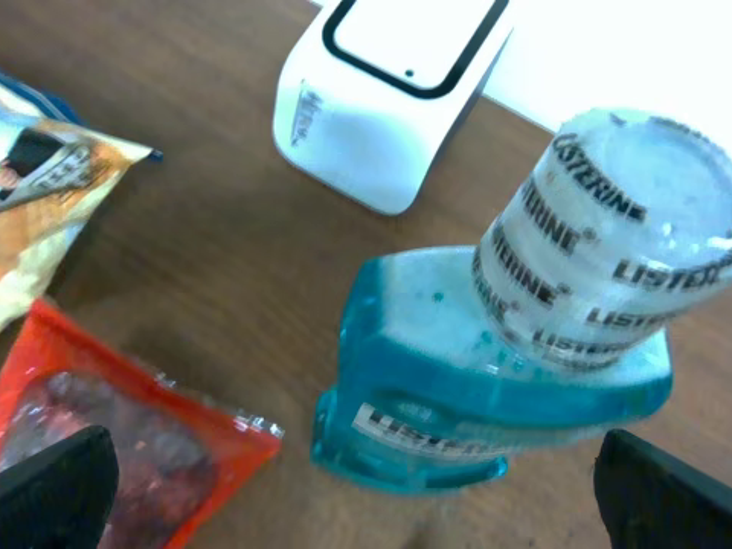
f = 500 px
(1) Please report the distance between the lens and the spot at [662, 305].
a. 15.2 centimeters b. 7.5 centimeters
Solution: b.
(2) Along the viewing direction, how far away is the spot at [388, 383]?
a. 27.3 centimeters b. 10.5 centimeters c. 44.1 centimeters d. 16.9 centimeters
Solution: b.
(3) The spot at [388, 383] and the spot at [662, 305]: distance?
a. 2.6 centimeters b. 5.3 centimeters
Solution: b.
